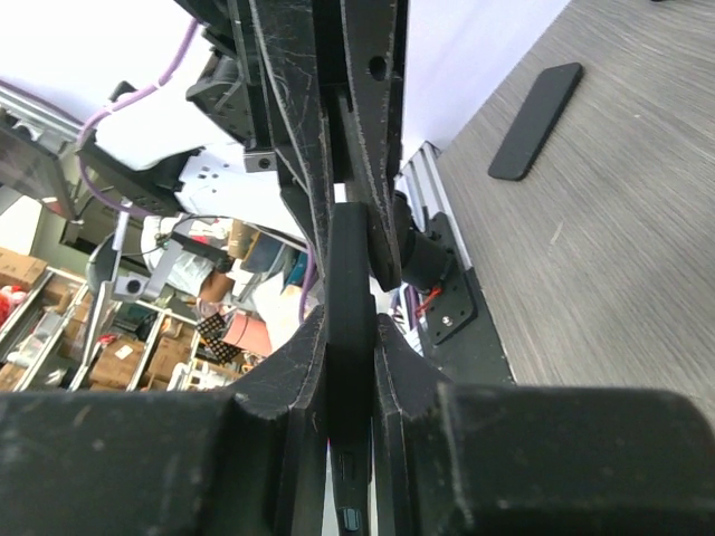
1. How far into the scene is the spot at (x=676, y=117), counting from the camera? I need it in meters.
0.359
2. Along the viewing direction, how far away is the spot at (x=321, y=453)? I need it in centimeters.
9.5
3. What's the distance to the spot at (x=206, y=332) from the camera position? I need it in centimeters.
368.7
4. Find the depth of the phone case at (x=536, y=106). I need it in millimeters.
520
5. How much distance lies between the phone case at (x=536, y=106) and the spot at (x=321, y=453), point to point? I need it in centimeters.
53.3
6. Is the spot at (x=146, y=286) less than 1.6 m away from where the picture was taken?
yes
